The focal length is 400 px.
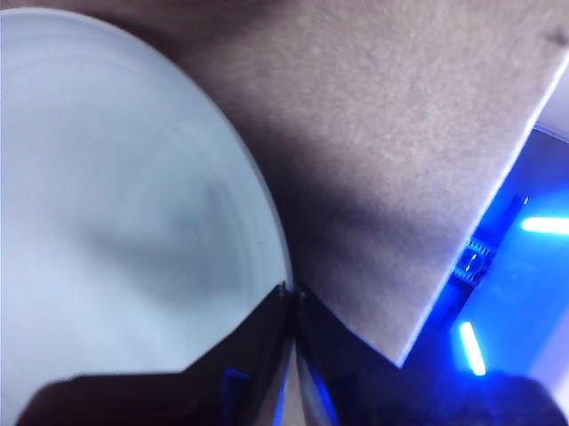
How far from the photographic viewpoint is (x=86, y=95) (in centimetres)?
15.5

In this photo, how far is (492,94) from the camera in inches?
4.77

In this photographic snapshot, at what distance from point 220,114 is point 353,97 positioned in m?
0.045

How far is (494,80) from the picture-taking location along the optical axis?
0.396 ft

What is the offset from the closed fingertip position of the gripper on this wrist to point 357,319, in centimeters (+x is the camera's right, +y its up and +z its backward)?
(2.3, -1.0, -0.9)

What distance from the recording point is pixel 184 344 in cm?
16.4

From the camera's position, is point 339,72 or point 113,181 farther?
point 113,181

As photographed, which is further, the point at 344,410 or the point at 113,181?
the point at 113,181

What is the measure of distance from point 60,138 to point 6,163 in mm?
30

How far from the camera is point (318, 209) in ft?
0.466

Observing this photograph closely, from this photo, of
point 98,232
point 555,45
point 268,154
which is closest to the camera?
point 555,45

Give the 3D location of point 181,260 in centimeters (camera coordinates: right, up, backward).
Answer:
(-4.4, -1.9, -16.1)

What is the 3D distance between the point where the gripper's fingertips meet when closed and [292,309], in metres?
0.019

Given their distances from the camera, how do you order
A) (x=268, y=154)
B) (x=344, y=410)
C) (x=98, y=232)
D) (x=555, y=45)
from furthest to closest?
(x=98, y=232) → (x=268, y=154) → (x=555, y=45) → (x=344, y=410)

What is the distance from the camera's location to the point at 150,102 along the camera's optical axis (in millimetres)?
147

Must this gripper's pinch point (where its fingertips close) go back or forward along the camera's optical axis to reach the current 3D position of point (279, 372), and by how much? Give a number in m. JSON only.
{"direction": "back", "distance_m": 0.029}

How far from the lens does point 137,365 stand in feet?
0.563

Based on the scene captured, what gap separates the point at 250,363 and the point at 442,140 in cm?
8.9

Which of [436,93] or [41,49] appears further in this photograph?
[41,49]

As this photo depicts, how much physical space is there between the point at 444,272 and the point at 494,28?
2.97 inches

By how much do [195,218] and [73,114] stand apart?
2.51 inches

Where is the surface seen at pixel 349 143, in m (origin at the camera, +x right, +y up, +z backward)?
(0.020, 0.024, -0.136)

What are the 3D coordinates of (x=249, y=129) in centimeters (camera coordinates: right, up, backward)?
(-1.5, 3.1, -14.7)

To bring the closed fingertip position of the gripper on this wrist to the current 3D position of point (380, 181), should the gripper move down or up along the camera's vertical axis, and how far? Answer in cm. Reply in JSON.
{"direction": "up", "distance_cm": 3.8}

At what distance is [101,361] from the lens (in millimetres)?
177

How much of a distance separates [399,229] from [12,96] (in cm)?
15.8

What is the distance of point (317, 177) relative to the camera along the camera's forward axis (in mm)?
141
